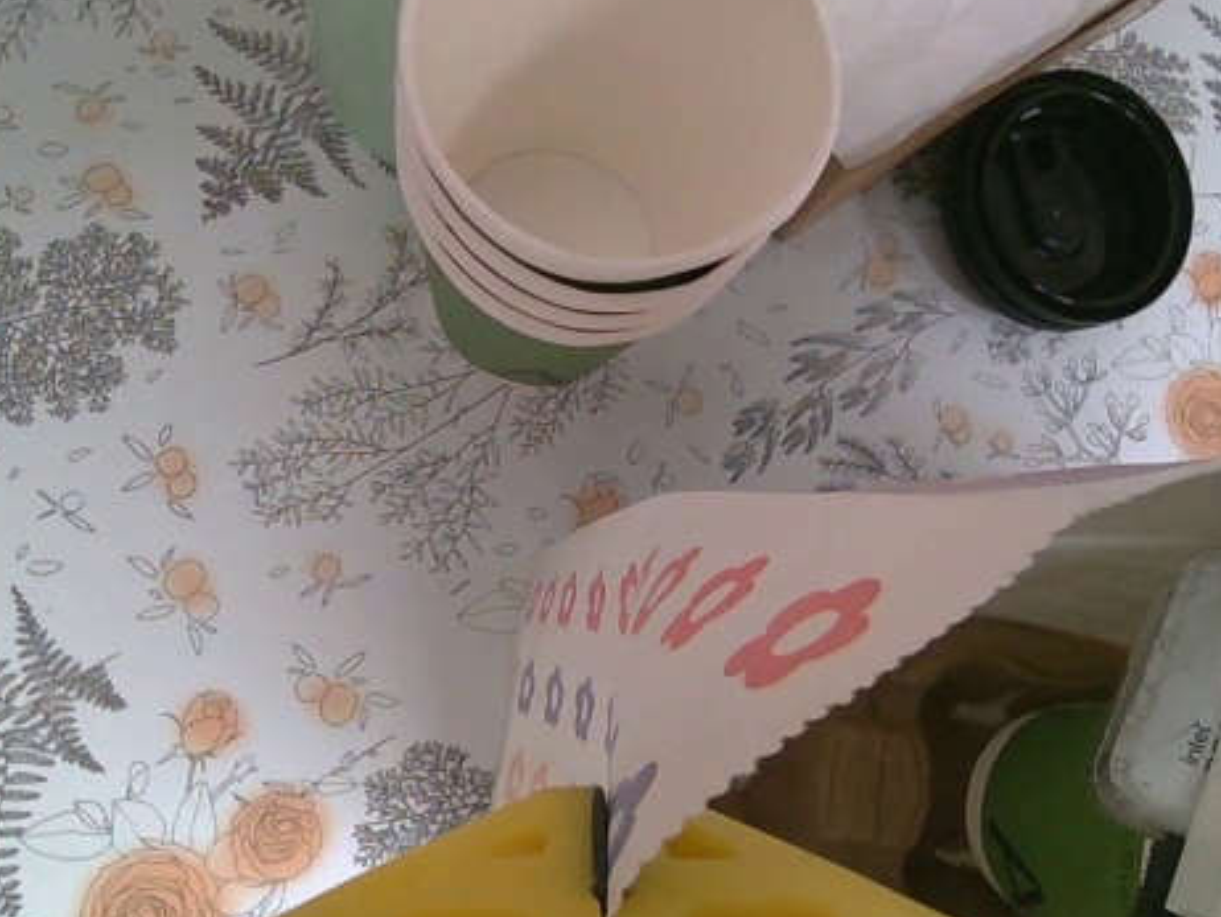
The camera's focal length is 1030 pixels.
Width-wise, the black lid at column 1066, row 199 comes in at 9.0 cm.
